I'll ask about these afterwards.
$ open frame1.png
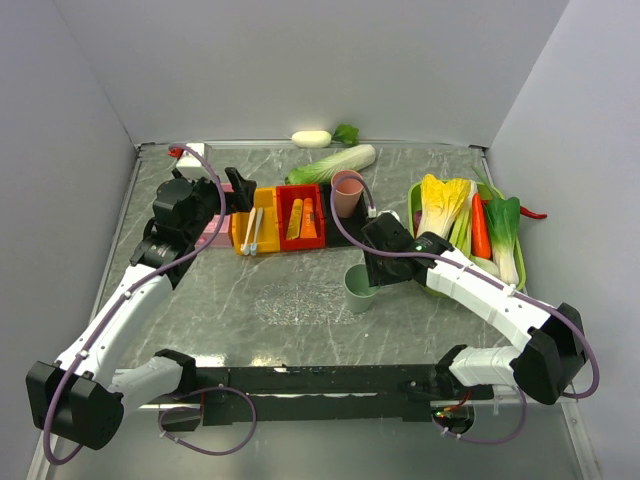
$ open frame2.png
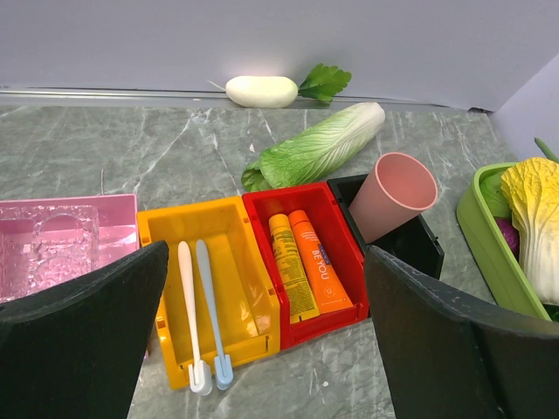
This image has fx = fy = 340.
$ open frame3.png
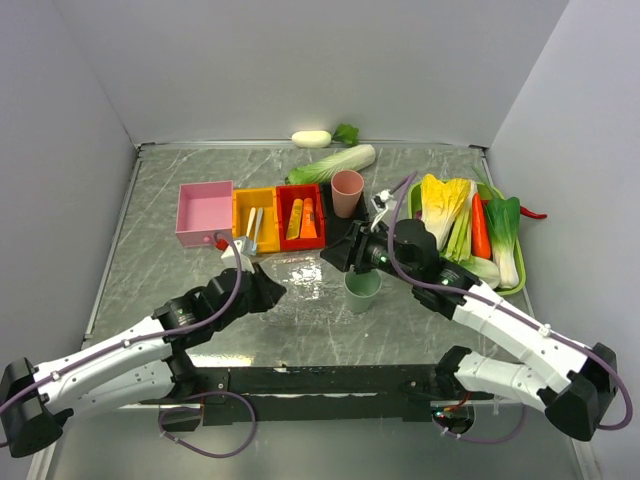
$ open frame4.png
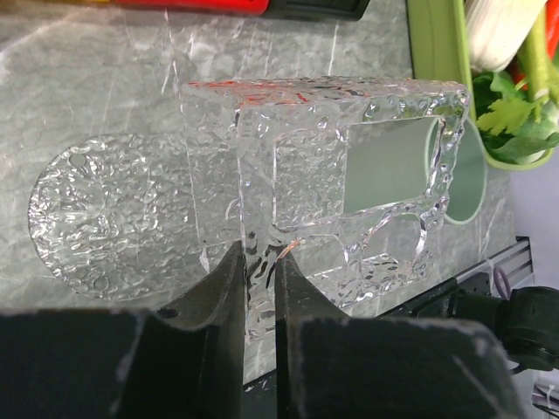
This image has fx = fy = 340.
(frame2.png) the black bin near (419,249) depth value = 18.9 inches
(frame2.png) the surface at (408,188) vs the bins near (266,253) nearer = The bins near (266,253)
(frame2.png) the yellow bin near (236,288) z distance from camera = 16.9 inches
